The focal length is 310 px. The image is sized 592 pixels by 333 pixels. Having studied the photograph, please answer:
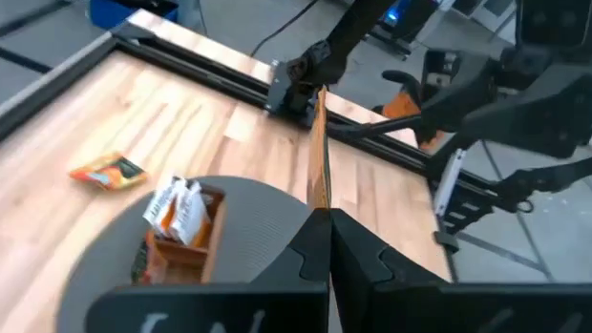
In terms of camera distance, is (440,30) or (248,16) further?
(440,30)

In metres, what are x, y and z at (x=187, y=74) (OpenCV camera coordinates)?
(-0.218, -0.184, 0.626)

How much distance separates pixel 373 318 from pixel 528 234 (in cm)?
291.0

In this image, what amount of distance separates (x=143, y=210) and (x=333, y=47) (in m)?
0.400

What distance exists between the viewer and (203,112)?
58.5cm

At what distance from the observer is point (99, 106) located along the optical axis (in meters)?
0.498

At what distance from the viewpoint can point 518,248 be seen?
2144 mm

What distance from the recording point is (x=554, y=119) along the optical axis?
0.626 feet

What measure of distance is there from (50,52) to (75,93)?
61.78 inches

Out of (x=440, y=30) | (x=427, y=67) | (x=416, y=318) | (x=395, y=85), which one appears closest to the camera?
(x=416, y=318)

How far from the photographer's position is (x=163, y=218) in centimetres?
33.7

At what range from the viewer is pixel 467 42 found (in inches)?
195.64

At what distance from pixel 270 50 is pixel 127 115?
2276 millimetres

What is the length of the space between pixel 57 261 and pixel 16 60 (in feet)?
5.727

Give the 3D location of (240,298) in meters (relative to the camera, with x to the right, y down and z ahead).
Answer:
(-0.006, 0.015, 0.034)

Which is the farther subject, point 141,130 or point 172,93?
point 172,93

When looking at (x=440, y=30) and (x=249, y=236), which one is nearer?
(x=249, y=236)

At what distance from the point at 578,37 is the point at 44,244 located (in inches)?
20.55

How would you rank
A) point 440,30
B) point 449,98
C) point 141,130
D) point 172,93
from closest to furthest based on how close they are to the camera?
point 449,98, point 141,130, point 172,93, point 440,30

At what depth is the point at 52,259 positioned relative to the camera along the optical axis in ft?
1.112

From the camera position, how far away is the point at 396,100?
2211mm

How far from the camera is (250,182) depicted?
1.694 ft

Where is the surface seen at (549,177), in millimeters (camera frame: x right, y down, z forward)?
(588, 27, 698)
